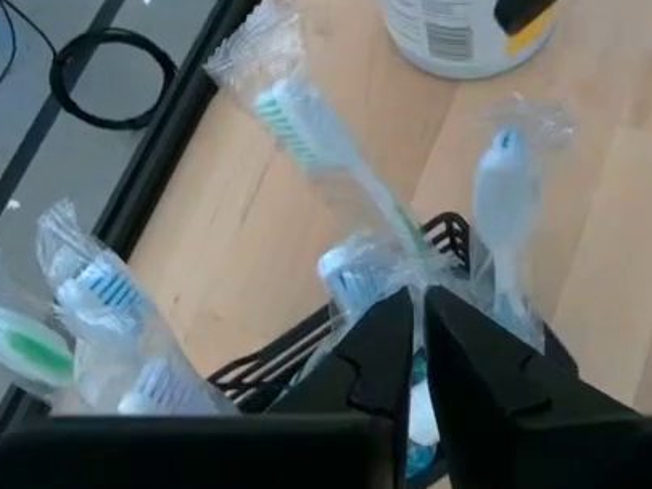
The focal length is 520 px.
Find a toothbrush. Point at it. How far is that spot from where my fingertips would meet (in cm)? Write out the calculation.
Where the fingertips would meet: at (414, 304), depth ≈ 11.0 cm
Toothbrush: at (24, 345), depth ≈ 13.3 cm
Ahead = object depth − fingertip depth = 13.3 − 11.0 = 2.3 cm
Right of the fingertips ≈ -9.8 cm
Down from the fingertips ≈ 1.5 cm
Straight-line distance = √(ahead² + right² + down²) = √(2.3² + (-9.8)² + 1.5²) = 10.2 cm
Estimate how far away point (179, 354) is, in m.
0.133
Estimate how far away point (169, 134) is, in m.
0.335
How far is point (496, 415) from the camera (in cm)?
6.4
